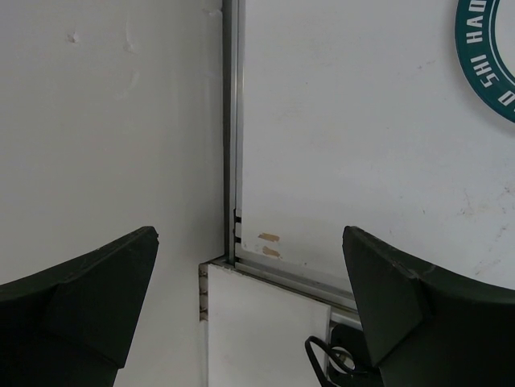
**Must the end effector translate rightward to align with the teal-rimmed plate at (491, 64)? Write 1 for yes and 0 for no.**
1

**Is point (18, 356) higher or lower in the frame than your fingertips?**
lower

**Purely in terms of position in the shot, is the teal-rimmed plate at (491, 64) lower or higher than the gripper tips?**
higher

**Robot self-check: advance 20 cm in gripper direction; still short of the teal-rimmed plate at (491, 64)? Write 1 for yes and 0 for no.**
0

